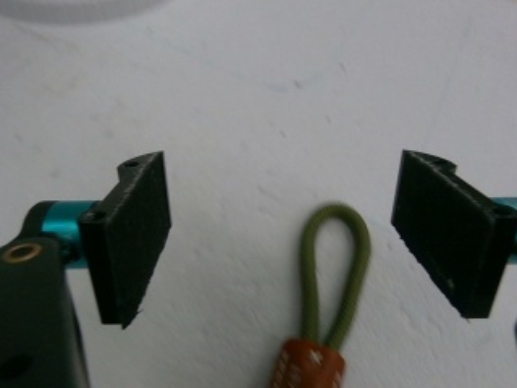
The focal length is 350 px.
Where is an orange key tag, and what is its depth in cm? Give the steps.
Position in the image: (309, 367)
Endpoints: (277, 362), (343, 362)
Span in the image = 343 - 277 = 66 px
Physical span ≈ 2.3 cm
Distance = focal length · physical span / span in the image = 350 · 2.3 / 66 = 12.2 cm
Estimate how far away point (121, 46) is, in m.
0.216
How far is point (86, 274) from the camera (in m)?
0.137
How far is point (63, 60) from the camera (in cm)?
20.6
